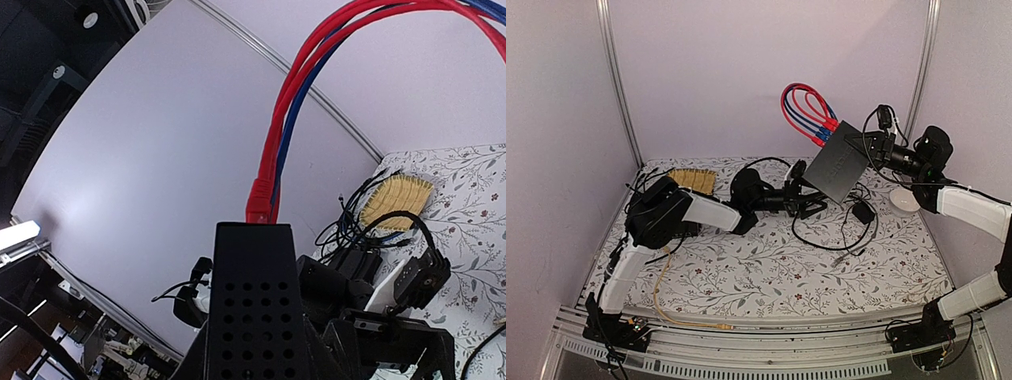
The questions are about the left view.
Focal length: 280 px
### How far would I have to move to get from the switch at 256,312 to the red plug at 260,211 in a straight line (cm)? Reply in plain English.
Straight-line distance, the switch at 256,312 to the red plug at 260,211: 4.6cm.

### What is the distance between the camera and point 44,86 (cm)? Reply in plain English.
In camera coordinates, point 44,86 has a depth of 199.1cm.

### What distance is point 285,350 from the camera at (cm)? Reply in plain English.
The distance from the camera to point 285,350 is 6.2cm.

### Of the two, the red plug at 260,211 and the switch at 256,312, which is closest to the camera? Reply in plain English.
Between the red plug at 260,211 and the switch at 256,312, the one that comes first in depth is the switch.

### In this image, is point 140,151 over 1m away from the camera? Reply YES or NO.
NO

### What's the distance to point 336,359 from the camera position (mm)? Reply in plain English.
The z-distance from the camera to point 336,359 is 182mm.

